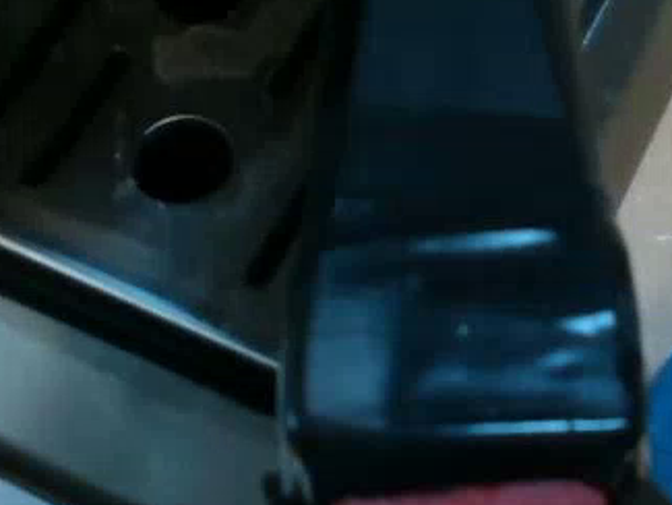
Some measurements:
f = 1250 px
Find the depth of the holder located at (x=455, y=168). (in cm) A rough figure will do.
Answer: The holder located at (x=455, y=168) sits about 10 centimetres away.
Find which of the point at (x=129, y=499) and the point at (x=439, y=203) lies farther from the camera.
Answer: The point at (x=129, y=499) is the more distant one.
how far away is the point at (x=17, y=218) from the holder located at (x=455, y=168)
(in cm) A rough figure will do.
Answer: I'd say 16 centimetres.
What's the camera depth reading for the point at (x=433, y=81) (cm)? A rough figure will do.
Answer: 10 centimetres or so.
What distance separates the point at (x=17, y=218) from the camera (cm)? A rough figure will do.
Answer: I'd estimate 24 centimetres.
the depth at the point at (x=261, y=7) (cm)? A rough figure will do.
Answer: It's 26 centimetres away.
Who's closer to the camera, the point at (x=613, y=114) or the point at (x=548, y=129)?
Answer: The point at (x=548, y=129) is closest.
